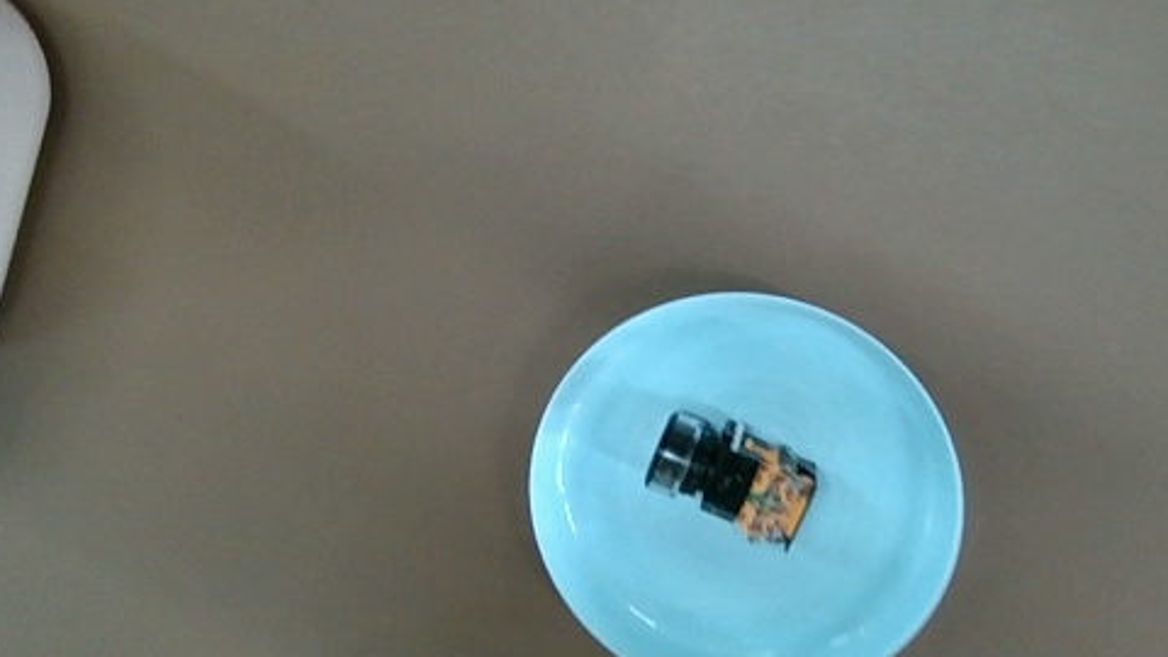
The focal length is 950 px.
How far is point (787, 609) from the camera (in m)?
0.423
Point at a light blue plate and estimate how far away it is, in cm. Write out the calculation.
Location: (731, 619)
Edge pixels: (531, 498), (962, 498)
Span in pixels = 962 - 531 = 431 px
Physical span: about 18.5 cm
Distance from the camera = focal length * physical span / span in pixels = 950 * 18.5 / 431 = 40.8 cm
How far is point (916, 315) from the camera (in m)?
0.392
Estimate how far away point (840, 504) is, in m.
0.411
